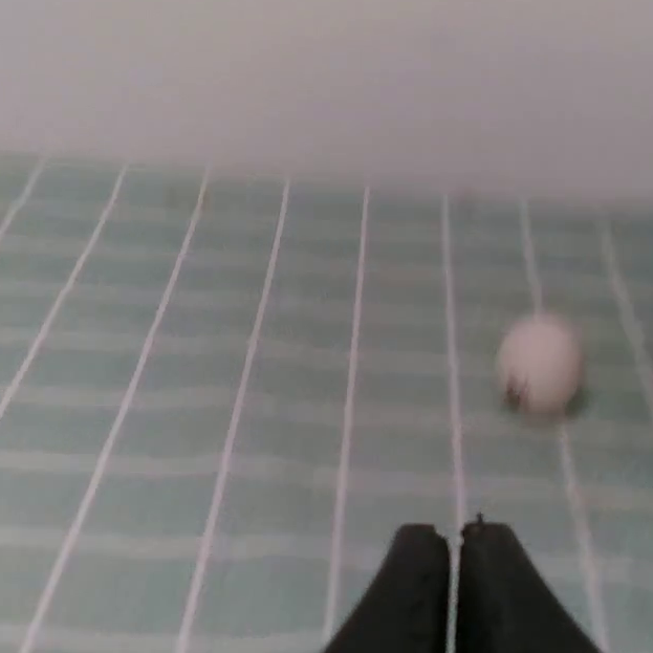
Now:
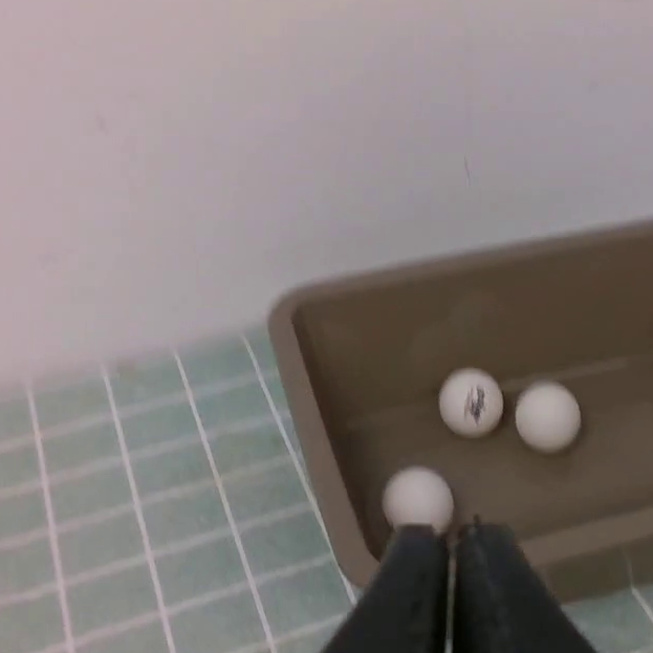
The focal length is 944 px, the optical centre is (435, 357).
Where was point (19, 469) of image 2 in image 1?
[341, 257]
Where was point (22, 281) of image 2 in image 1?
[404, 65]
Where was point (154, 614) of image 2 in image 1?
[454, 417]
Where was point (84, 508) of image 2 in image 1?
[398, 306]
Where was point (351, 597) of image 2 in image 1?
out of view
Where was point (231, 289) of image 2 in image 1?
[606, 149]
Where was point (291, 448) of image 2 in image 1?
[638, 319]
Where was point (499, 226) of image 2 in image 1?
out of view
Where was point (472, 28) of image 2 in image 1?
out of view
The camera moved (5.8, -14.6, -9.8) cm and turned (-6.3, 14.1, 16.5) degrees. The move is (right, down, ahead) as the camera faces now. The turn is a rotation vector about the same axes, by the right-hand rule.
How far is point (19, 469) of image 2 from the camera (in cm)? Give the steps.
Match in image 1: (341, 257)
Lens distortion: small
Without the rotation = (341, 257) rotated by (6.3, -14.1, -16.5) degrees = (52, 210)
Parallax in y = 210 - 469 = -259 px
Pixels from centre = 210 - 357 = -147 px
Depth = (focal length * move down - pixels from centre * move ahead) / parallax = (944 * (-14.6) - (-147) * (-9.8)) / (-259) = (-13782.4 - 1440.6) / (-259) = -15223 / (-259) = 58.8 cm
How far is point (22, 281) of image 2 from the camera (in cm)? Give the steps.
Match in image 1: (404, 65)
Lens distortion: small
Without the rotation = (404, 65) rotated by (6.3, -14.1, -16.5) degrees = (54, -13)
Parallax in y = -13 - 281 = -294 px
Pixels from centre = -13 - 357 = -370 px
Depth = (focal length * move down - pixels from centre * move ahead) / parallax = (944 * (-14.6) - (-370) * (-9.8)) / (-294) = (-13782.4 - 3626) / (-294) = -17408.4 / (-294) = 59.2 cm
